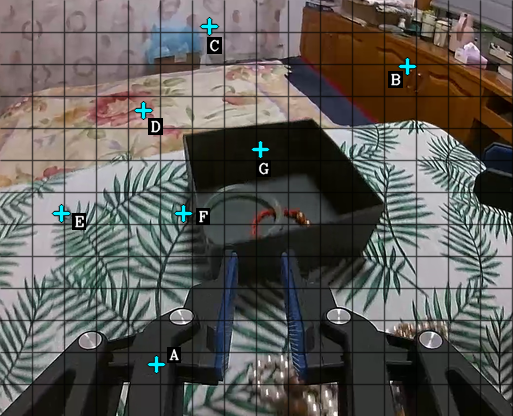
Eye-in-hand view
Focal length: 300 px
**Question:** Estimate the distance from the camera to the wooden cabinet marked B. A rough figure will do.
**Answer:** I'd say 1.28 metres.

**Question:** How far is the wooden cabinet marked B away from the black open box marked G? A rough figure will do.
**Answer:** About 1.42 metres, straight-line.

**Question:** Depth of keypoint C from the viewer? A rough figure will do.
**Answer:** 1.77 metres or so.

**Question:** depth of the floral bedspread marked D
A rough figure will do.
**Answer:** Estimated at 1.00 metres.

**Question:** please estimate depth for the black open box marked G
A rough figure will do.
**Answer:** Looks like 0.29 metres.

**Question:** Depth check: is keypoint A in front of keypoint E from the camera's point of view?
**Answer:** Yep.

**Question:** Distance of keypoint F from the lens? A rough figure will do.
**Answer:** 0.27 metres or so.

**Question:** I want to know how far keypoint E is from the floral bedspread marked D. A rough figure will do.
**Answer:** Somewhere around 0.86 metres.

